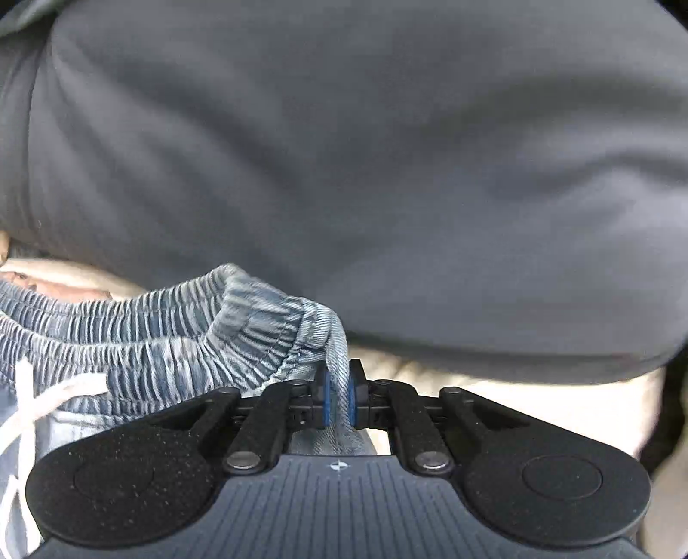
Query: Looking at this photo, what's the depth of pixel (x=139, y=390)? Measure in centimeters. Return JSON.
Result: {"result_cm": 13.9}
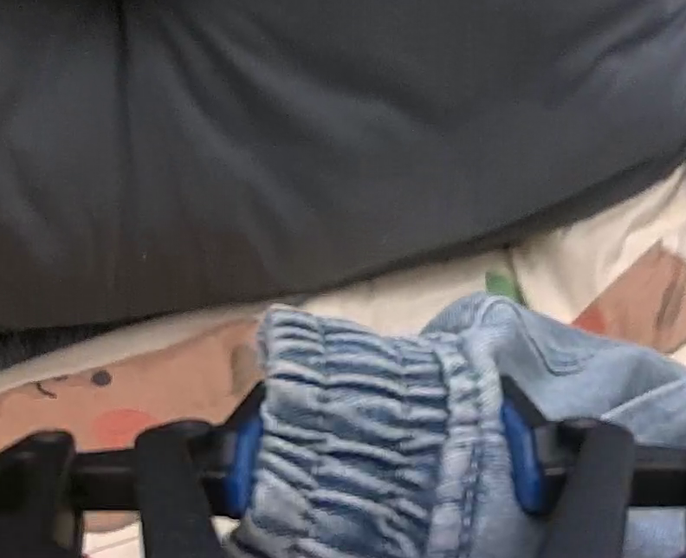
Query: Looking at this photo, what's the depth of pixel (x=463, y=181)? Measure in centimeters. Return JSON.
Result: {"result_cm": 31.2}
